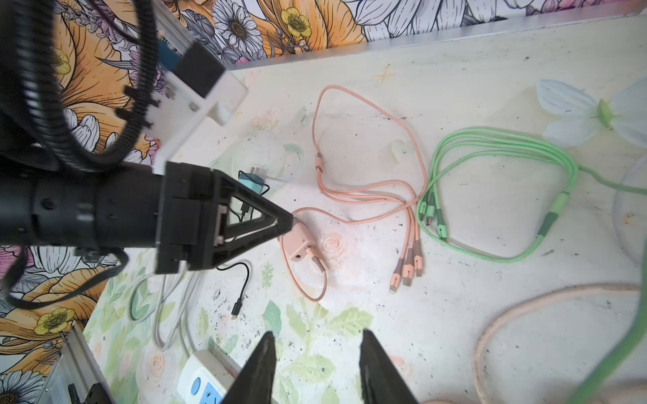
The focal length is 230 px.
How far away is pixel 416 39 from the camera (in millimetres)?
373

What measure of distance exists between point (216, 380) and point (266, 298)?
112mm

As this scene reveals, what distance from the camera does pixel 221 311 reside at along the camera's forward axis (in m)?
0.365

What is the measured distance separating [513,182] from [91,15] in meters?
0.815

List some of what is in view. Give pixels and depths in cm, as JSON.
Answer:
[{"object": "plug", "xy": [297, 245], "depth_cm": 31.8}]

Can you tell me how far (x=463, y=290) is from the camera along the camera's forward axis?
23.1 centimetres

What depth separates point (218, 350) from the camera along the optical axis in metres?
0.344

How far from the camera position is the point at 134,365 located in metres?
0.419

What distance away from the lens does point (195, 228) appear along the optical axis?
0.466ft

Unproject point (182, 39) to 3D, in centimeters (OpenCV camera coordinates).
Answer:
(-36.0, -43.6, 60.5)

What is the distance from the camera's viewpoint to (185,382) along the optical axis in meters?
0.317

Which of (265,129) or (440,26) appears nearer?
(440,26)

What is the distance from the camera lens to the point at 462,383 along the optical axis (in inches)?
8.26

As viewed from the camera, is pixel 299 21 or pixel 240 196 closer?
pixel 240 196

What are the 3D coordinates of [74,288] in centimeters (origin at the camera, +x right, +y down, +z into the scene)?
(-59.4, 16.8, 55.2)

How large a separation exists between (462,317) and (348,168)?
8.67 inches

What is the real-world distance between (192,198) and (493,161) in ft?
0.994

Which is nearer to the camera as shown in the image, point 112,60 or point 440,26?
point 440,26
